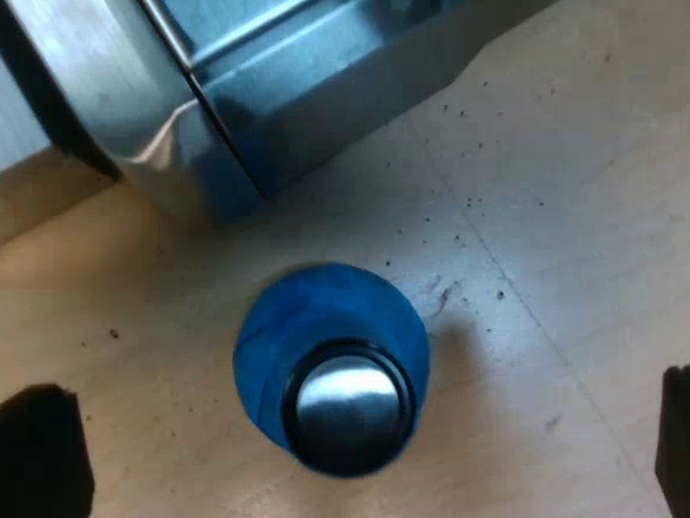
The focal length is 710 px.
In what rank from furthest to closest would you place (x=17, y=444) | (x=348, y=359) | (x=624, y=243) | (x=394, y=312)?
(x=624, y=243) > (x=394, y=312) > (x=348, y=359) > (x=17, y=444)

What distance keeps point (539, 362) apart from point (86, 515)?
0.124 meters

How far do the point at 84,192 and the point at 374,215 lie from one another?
0.074 meters

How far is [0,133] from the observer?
13.7 centimetres

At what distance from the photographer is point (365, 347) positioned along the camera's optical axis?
125 mm

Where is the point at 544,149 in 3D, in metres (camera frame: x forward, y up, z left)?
(0.199, 0.030, -0.055)

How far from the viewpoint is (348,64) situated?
14.2cm

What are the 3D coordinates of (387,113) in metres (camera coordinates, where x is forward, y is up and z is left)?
(0.172, 0.035, -0.010)

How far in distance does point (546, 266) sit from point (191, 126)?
4.24 inches

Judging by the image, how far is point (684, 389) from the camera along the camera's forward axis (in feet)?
0.368

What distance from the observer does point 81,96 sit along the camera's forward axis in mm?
137

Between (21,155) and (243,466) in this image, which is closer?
(21,155)

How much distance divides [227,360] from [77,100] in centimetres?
7.9

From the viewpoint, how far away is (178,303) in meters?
0.189

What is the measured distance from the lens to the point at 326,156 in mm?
172

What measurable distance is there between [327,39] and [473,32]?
0.041 m

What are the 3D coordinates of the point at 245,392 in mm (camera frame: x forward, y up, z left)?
(178, -33, 25)

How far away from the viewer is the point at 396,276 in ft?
0.636

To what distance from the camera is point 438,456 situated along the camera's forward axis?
0.631ft

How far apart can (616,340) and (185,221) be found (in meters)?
0.120

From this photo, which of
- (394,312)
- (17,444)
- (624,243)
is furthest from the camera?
(624,243)

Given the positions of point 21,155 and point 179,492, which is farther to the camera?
point 179,492

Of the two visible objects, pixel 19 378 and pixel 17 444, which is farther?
pixel 19 378
